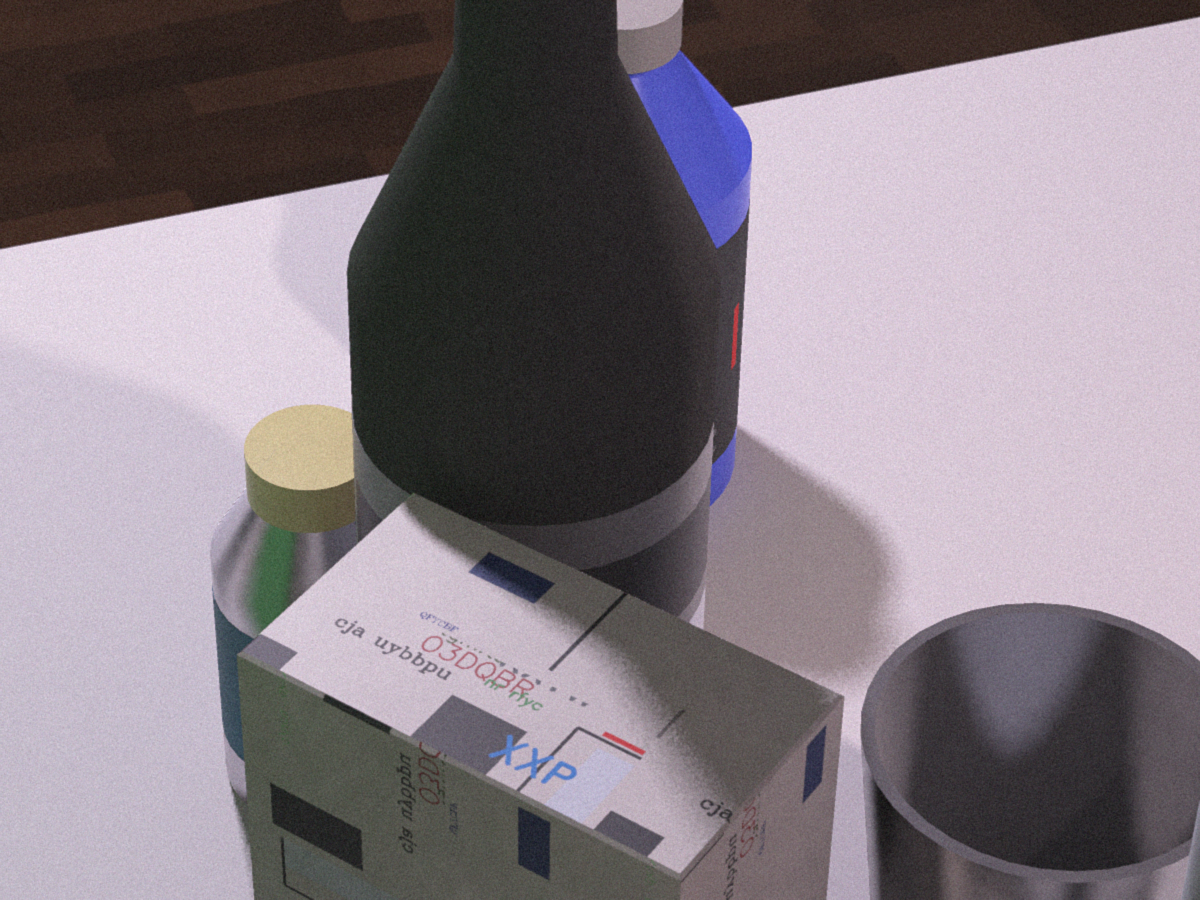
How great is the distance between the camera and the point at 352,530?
79.2 cm

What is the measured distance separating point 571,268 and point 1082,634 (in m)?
0.150

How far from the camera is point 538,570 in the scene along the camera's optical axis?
67.7 centimetres

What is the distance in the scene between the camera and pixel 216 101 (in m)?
2.503

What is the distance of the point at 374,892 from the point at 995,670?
0.498 ft

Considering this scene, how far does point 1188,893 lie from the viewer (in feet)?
1.977

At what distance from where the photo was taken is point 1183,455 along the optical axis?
3.112 ft

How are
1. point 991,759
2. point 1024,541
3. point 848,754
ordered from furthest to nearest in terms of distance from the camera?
point 1024,541 > point 848,754 > point 991,759

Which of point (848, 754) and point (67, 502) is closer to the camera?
point (848, 754)

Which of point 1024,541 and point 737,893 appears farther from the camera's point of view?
point 1024,541

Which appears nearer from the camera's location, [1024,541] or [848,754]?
[848,754]

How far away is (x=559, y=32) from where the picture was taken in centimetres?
64.9

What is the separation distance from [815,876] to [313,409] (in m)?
0.187

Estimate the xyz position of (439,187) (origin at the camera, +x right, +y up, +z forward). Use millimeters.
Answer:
(-31, 51, 671)

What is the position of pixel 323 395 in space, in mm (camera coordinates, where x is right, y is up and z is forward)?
(-77, 15, 961)

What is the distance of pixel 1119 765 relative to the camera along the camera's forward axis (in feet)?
2.474

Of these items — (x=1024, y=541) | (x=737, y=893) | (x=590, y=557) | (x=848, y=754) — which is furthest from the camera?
(x=1024, y=541)

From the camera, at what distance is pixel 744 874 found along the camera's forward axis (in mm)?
644

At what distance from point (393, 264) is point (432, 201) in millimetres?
17

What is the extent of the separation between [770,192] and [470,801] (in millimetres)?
427

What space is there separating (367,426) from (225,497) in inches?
8.94

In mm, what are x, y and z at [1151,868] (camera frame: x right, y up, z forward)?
(109, -83, 684)

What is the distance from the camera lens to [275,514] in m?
0.786
